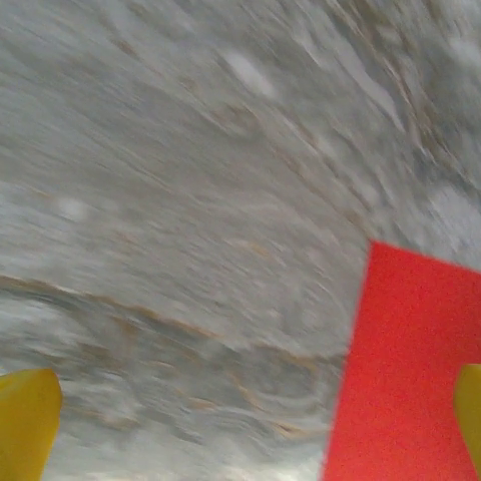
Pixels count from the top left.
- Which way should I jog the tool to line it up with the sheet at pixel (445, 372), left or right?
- right
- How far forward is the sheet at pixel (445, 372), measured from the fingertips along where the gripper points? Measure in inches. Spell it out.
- five inches
